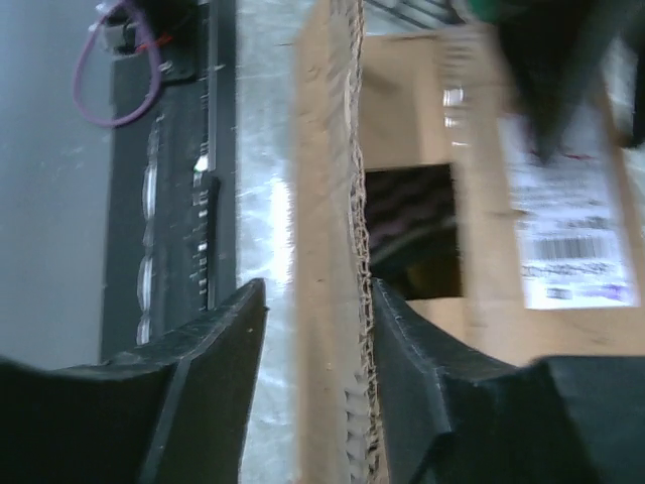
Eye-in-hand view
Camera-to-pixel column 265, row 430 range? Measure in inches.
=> 15.0 inches
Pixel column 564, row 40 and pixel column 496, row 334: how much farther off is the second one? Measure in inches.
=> 1.1 inches
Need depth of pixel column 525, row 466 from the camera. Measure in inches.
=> 1.5 inches
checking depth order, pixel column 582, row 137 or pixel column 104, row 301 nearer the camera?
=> pixel column 582, row 137
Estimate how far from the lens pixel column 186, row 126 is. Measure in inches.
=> 18.7 inches
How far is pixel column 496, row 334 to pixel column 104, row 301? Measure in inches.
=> 16.0 inches
